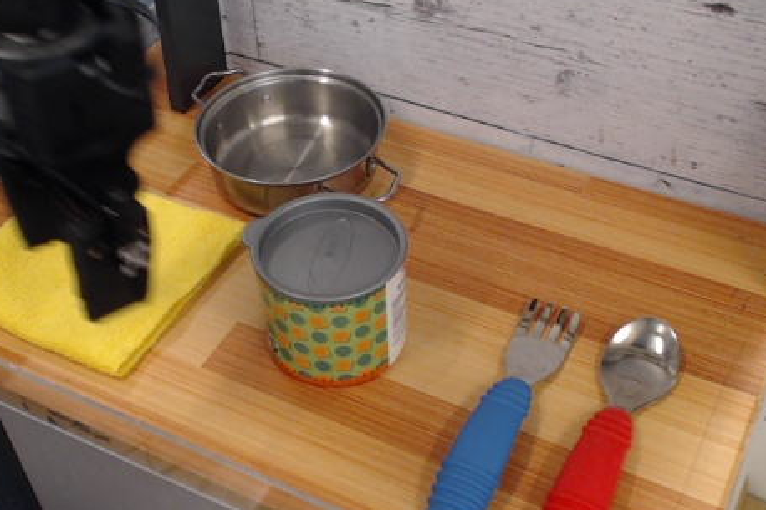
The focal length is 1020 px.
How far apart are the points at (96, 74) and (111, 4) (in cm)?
2.5
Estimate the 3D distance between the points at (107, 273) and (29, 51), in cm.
8.9
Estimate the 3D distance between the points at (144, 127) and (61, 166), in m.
0.04
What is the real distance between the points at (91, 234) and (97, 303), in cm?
3.5
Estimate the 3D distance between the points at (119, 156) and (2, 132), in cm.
6.8
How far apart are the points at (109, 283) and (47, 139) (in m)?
0.06
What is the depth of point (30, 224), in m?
0.42
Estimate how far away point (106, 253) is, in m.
0.36
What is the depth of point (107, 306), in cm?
39.1
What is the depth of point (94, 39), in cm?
34.7
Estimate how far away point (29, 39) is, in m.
0.33
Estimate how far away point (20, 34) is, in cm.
33.4
